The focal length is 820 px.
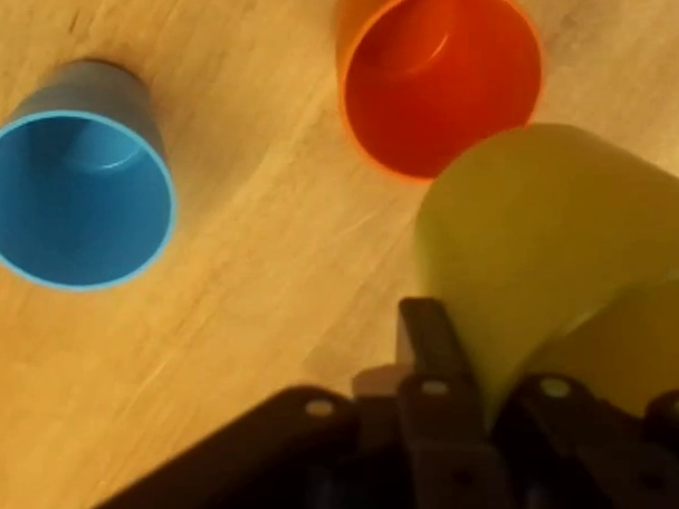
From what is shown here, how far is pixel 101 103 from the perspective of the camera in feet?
0.983

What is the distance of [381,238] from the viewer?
432 millimetres

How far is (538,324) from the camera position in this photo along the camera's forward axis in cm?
13.6

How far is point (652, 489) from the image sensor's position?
0.098 meters

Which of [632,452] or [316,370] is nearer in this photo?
[632,452]

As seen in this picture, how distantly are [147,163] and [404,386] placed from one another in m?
0.267

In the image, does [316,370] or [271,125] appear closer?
[271,125]

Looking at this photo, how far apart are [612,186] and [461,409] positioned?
0.204 ft

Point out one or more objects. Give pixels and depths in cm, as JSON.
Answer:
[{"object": "yellow cup", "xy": [581, 221], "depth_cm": 15.1}]

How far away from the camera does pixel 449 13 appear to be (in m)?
0.360

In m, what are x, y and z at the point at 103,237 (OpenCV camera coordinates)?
(-0.101, -0.007, 0.345)

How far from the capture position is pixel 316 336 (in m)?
0.463

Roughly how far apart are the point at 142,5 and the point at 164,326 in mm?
175

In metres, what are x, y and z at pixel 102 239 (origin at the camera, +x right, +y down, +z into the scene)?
(-0.101, -0.006, 0.343)

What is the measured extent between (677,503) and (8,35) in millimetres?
334

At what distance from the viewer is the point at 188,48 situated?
14.27 inches

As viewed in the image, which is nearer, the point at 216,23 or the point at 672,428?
the point at 672,428

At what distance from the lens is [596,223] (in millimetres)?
149
